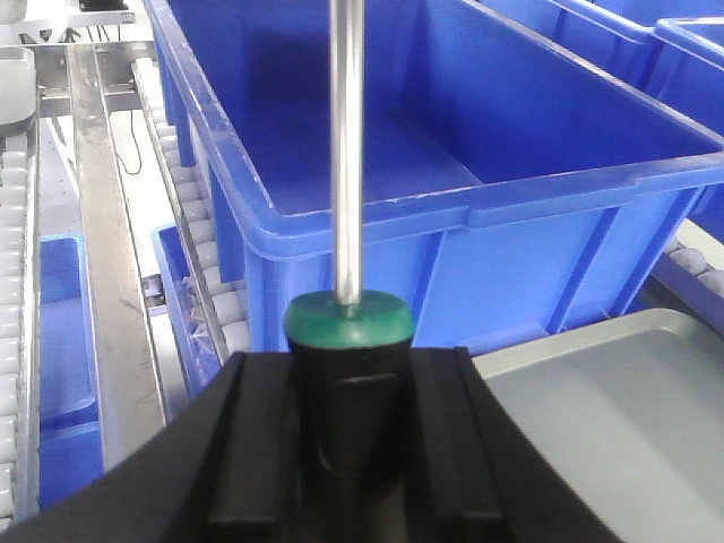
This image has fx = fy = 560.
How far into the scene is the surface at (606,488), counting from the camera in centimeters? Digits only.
36.3

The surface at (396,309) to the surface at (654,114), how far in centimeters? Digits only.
41.2

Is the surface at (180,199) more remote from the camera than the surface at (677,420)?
Yep.

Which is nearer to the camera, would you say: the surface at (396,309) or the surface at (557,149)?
surface at (396,309)

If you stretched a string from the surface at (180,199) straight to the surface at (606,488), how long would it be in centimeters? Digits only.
46.4

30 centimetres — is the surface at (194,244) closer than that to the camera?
Nope.

